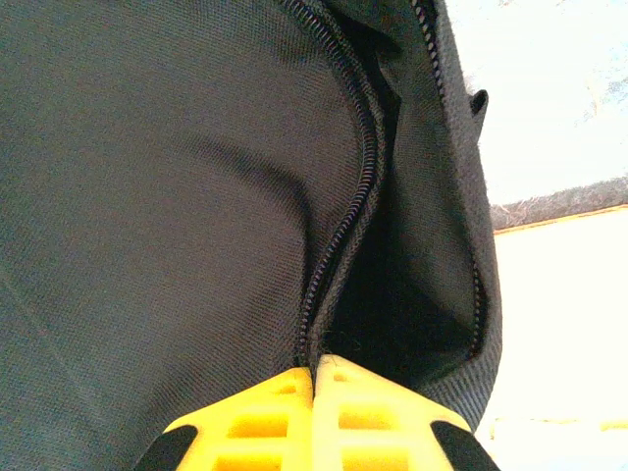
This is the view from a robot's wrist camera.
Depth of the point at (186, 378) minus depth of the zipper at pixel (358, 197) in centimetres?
3.0
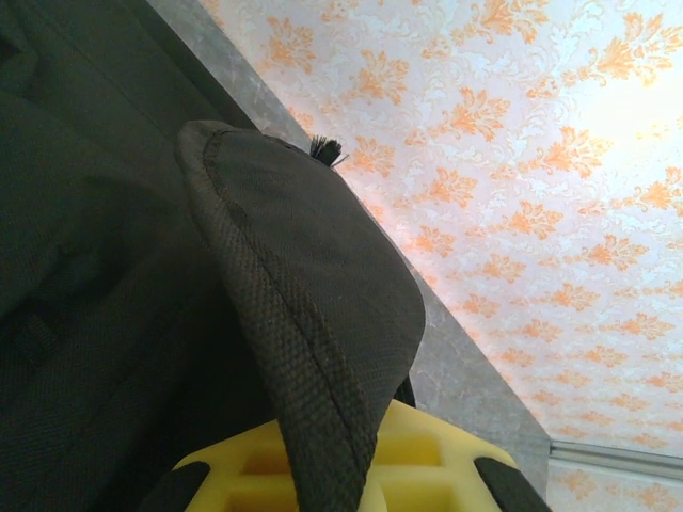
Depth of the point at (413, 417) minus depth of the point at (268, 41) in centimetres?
-32.2
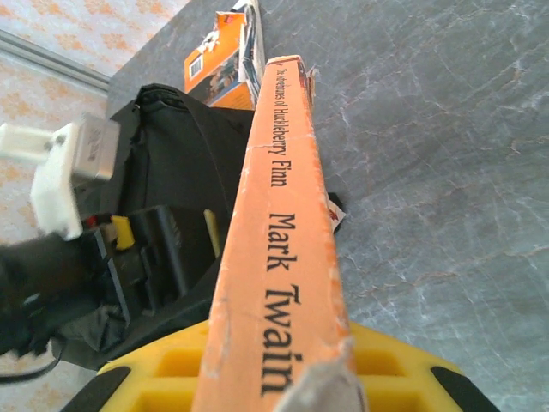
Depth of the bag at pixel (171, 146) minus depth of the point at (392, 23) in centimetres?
7.7
